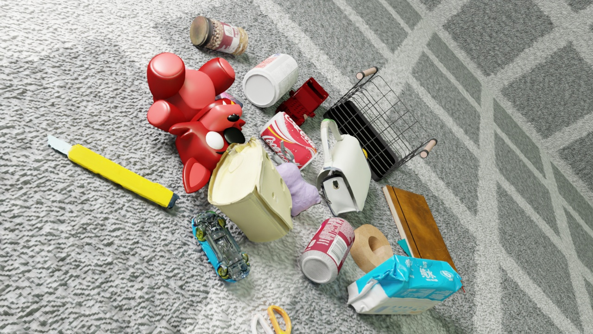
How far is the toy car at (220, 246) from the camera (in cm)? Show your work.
Edge pixels: (200, 212), (242, 279)
Real size ≈ 10.6 cm
Apparent size = √((242 - 200)² + (279 - 212)²) = 79 px
Focal length ≈ 430 px
Distance = focal length × real size / apparent size = 430 × 10.6 / 79 = 57.7 cm
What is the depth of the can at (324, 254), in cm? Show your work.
Edge pixels: (346, 220), (310, 280)
Real size ≈ 11.4 cm
Apparent size = √((346 - 310)² + (280 - 220)²) = 70 px
Distance = focal length × real size / apparent size = 430 × 11.4 / 70 = 70.0 cm
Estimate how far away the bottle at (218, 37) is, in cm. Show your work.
Edge pixels: (190, 28), (247, 45)
Real size ≈ 11.9 cm
Apparent size = √((247 - 190)² + (45 - 28)²) = 59 px
Distance = focal length × real size / apparent size = 430 × 11.9 / 59 = 86.7 cm
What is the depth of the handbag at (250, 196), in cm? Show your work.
Edge pixels: (228, 147), (282, 237)
Real size ≈ 15.1 cm
Apparent size = √((282 - 228)² + (237 - 147)²) = 105 px
Distance = focal length × real size / apparent size = 430 × 15.1 / 105 = 61.8 cm
